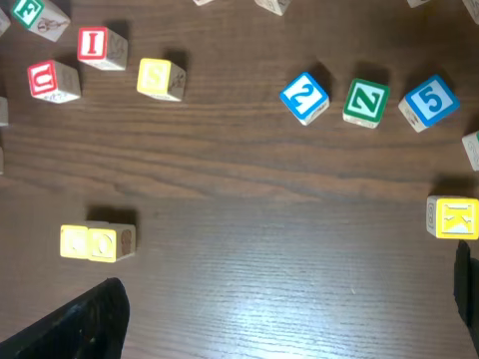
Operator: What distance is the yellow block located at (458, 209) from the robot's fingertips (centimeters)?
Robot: It's 19.7 centimeters.
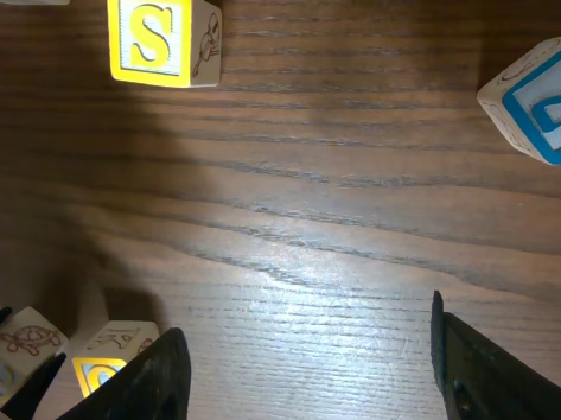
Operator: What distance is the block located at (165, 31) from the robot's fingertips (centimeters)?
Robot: It's 10.9 centimeters.
